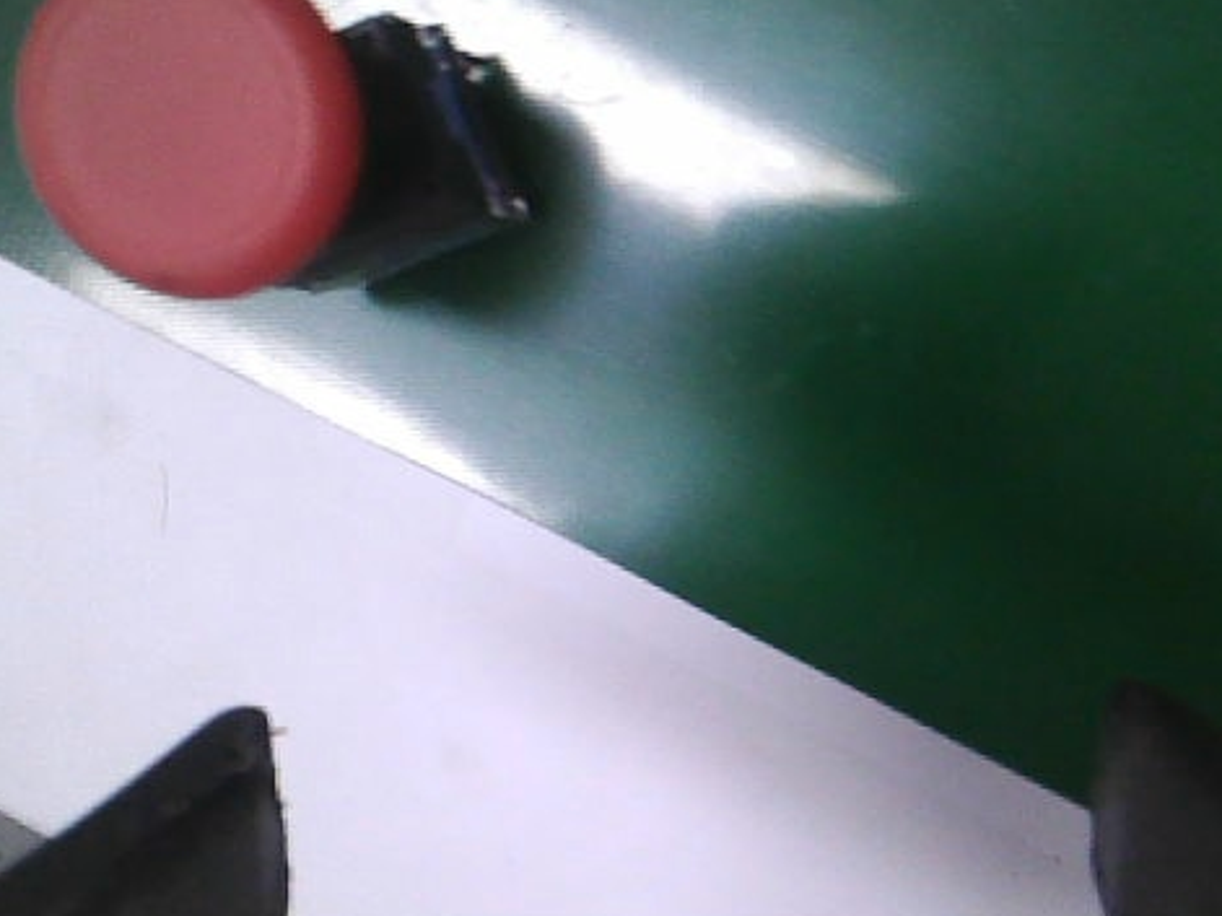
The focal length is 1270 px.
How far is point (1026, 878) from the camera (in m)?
0.281
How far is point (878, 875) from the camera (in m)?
0.285
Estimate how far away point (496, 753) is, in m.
0.294
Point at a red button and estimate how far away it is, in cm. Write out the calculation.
Pixel: (185, 86)
Endpoints: (16, 115), (359, 115)
Size in the image = 359 - 16 = 343 px
Real size: about 3.7 cm
Distance = focal length * real size / size in the image = 1270 * 3.7 / 343 = 13.7 cm
